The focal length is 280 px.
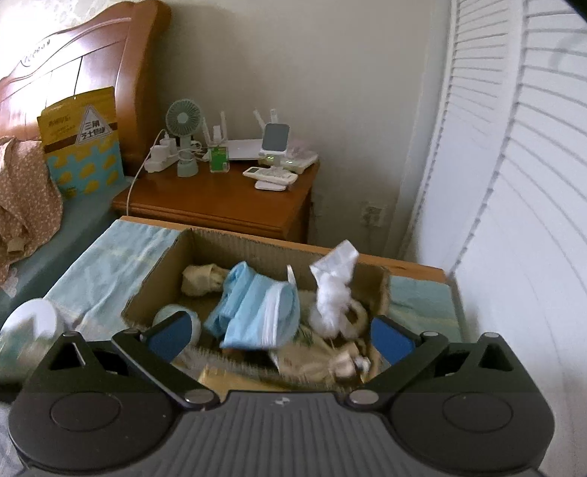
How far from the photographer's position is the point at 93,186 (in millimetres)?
678

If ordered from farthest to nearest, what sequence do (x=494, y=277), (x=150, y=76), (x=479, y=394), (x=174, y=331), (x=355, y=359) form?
(x=150, y=76)
(x=494, y=277)
(x=355, y=359)
(x=174, y=331)
(x=479, y=394)

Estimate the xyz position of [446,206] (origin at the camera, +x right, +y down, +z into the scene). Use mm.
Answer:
(340, -75, 552)

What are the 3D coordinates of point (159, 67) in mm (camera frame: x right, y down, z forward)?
(-457, -603, 756)

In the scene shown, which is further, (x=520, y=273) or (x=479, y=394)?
(x=520, y=273)

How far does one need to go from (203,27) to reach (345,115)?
0.542m

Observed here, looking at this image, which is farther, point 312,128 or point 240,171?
point 312,128

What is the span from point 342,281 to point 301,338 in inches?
2.54

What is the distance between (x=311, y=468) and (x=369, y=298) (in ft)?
0.893

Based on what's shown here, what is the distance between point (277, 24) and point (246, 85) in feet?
0.740

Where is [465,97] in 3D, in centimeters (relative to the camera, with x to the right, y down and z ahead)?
(37.5, -31.2, 46.8)

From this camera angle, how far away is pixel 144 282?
0.237 metres

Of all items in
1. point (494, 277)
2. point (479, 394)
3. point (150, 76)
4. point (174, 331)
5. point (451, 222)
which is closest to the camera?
point (479, 394)

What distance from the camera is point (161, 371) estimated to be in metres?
0.062

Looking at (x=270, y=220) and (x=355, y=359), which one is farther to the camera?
(x=270, y=220)

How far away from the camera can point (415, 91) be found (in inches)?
26.31

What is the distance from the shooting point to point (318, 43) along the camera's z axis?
65.6 centimetres

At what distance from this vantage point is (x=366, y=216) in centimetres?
94.6

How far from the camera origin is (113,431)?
0.035 meters

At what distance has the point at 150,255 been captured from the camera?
0.374 metres

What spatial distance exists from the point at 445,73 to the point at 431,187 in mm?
332

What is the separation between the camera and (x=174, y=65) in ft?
2.466

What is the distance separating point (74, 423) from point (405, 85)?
0.873 meters
